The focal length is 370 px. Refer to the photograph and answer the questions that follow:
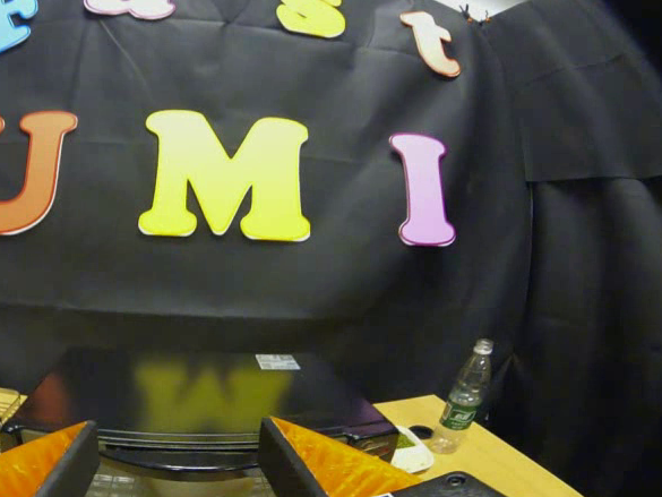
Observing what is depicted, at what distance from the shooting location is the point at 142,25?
0.573m

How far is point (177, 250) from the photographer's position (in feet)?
1.975

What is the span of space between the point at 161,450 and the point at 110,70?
0.751 m

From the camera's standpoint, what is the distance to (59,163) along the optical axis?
510 mm

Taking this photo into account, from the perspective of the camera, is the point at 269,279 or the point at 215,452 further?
the point at 269,279

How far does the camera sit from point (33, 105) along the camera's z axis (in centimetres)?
47.7

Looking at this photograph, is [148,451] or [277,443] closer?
[277,443]

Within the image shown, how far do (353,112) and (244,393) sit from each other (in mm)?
706

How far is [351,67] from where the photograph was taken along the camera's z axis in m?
0.794

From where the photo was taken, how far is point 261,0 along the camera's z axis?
2.288 ft

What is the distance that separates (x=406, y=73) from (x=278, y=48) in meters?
0.341

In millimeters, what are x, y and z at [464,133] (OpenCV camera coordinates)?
(390, -339, 892)

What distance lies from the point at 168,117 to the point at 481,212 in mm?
783

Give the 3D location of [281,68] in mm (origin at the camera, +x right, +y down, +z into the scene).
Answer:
(-71, -456, 722)

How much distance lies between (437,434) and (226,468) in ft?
1.360

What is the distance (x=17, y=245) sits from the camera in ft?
1.527

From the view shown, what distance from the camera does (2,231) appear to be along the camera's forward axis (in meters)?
0.453

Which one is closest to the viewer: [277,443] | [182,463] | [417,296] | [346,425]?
[277,443]

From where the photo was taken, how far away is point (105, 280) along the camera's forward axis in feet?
1.778

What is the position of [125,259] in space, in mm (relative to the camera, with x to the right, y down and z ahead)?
(-359, 20, 560)

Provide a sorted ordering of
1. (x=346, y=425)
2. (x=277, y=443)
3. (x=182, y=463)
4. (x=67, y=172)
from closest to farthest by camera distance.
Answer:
(x=277, y=443)
(x=182, y=463)
(x=346, y=425)
(x=67, y=172)

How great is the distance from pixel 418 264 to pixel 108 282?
0.643 metres

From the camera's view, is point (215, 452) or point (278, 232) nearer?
point (215, 452)
